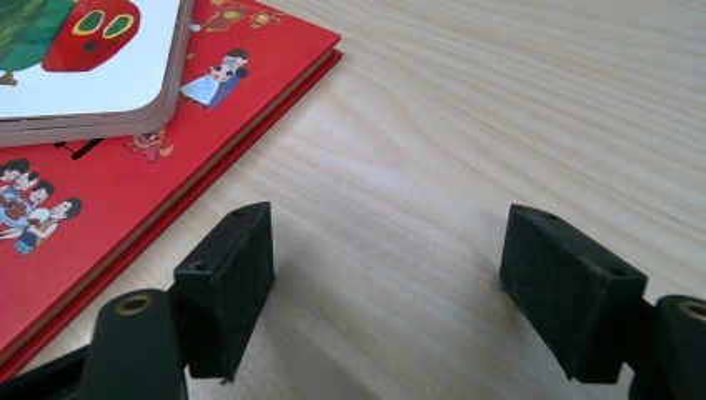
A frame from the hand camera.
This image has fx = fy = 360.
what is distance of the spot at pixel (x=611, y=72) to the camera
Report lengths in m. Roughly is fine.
Approx. 0.15 metres.
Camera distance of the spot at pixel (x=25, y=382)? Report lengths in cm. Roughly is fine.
Approx. 5 centimetres.
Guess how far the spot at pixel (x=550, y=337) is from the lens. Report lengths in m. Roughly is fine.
Approx. 0.07 metres.
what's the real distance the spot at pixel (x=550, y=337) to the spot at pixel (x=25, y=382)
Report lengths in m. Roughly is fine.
Approx. 0.09 metres.
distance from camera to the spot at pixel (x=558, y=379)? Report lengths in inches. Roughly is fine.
Approx. 4 inches.
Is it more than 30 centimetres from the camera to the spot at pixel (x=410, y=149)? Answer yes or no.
No.
